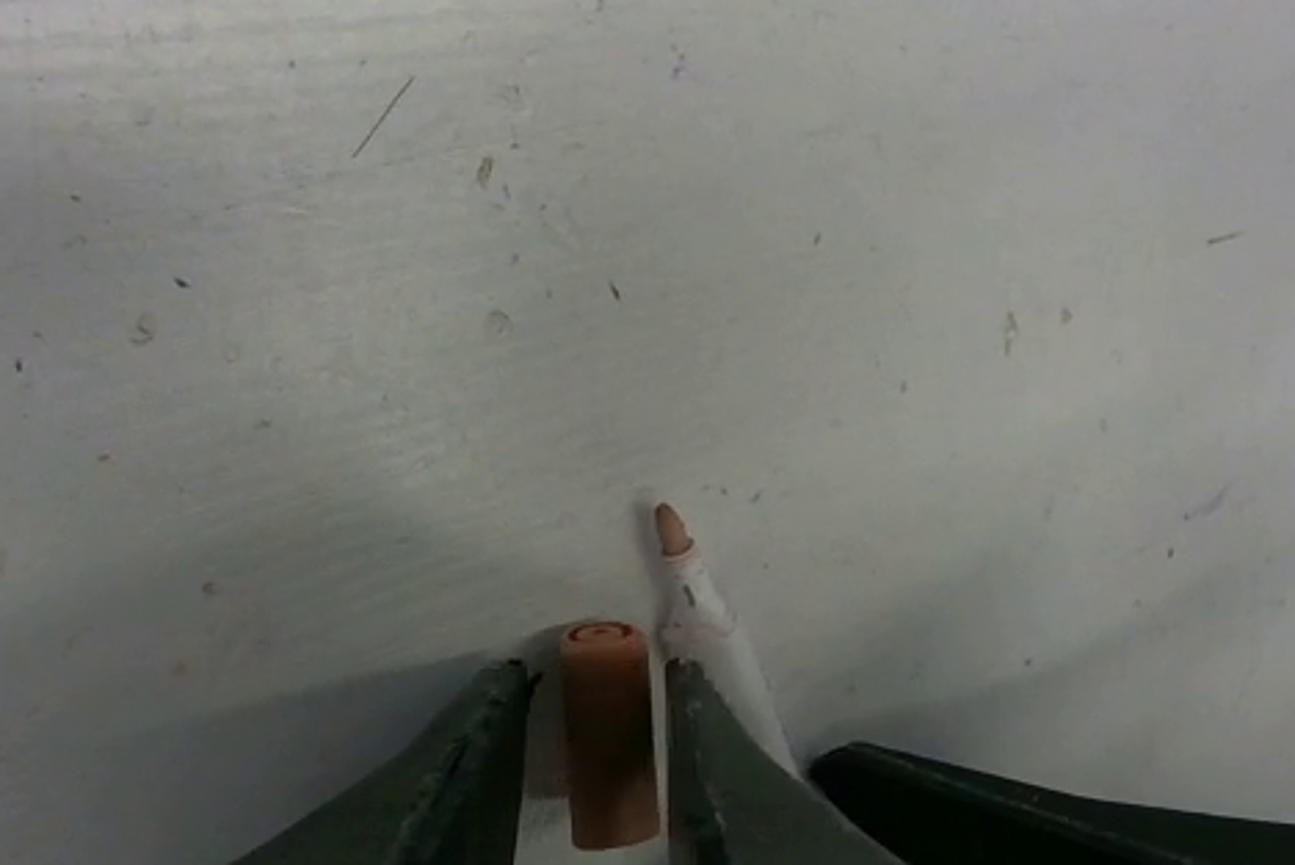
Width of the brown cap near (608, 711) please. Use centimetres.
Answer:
1.2 centimetres
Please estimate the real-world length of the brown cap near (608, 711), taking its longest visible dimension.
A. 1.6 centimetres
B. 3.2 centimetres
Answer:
B. 3.2 centimetres
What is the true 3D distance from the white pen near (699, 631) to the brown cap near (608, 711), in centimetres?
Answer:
2.2 centimetres
